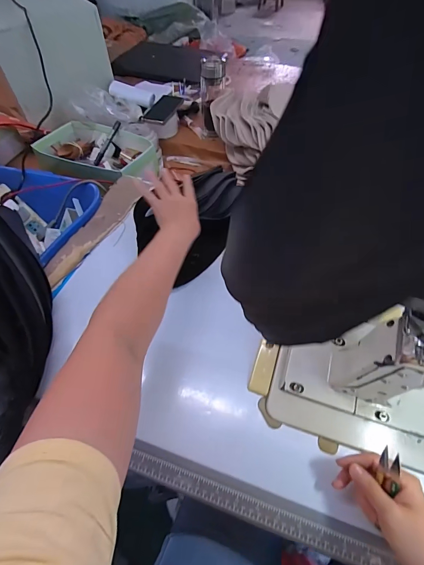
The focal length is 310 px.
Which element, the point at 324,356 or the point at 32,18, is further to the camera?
the point at 32,18

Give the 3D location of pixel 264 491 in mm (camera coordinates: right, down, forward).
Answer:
(63, 252, 380)

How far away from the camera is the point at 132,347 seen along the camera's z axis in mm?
319

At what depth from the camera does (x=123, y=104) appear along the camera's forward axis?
3.172ft

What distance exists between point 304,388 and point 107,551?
308mm

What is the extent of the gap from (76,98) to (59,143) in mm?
135

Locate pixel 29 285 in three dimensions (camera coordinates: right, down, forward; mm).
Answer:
(-266, 5, 458)

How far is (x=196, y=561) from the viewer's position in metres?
0.441

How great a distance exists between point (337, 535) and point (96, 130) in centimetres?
103.8

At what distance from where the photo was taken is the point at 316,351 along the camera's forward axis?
0.450 metres

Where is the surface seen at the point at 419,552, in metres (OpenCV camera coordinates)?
(0.198, 0.258, 0.301)

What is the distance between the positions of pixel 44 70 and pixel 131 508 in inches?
49.33

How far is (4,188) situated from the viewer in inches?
31.66

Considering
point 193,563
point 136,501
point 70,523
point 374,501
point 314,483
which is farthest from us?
point 136,501

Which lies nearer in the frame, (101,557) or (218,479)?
(101,557)

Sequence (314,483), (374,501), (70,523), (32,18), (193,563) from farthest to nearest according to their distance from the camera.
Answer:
(32,18) > (193,563) > (314,483) > (374,501) > (70,523)

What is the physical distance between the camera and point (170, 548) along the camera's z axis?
0.471 m

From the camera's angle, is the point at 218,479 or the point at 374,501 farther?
the point at 218,479

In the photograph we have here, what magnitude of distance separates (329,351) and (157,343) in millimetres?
268

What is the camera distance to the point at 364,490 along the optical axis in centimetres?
33.8

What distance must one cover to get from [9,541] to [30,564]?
0.025 m

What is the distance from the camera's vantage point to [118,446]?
10.38 inches

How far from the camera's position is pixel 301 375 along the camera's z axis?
442mm
